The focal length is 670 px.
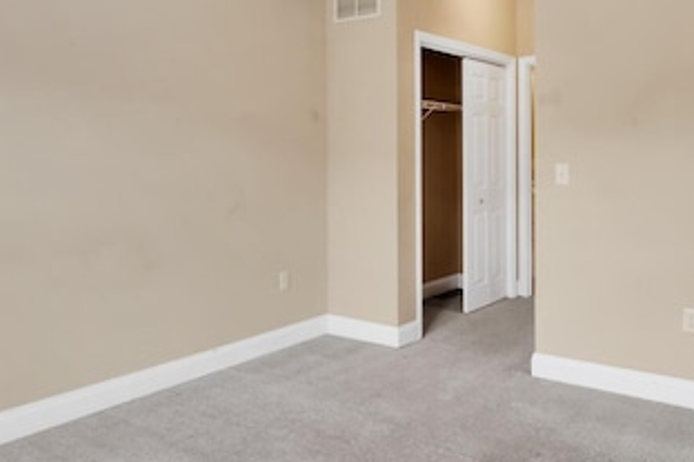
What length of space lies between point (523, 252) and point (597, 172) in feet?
7.79

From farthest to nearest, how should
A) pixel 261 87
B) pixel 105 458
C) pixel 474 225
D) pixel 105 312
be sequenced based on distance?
pixel 474 225, pixel 261 87, pixel 105 312, pixel 105 458

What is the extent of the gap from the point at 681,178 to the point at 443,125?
117 inches

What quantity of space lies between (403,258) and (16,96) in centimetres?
261

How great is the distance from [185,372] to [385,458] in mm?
1449

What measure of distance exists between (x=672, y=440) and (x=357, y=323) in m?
2.16

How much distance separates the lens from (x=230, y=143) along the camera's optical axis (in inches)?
160

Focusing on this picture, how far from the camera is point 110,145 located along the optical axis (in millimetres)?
3416

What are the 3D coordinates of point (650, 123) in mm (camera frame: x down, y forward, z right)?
(-570, 3486, 1576)

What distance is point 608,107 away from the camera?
3.61 m

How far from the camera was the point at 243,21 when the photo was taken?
4.08m

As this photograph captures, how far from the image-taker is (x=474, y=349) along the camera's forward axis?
450 centimetres

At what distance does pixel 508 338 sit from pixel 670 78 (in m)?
2.08

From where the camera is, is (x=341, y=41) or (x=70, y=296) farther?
(x=341, y=41)

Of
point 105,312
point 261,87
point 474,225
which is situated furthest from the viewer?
point 474,225

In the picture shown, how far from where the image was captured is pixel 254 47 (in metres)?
4.17

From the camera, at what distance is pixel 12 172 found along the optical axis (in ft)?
9.96

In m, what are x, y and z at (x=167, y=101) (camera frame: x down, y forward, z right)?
(-0.73, 3.69, -1.00)

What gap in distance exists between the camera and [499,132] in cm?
567

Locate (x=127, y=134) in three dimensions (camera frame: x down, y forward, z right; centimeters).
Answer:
(-52, 349, -116)

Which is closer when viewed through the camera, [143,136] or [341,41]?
[143,136]

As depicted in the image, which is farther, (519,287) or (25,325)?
(519,287)

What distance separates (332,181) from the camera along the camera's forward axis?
4798 mm
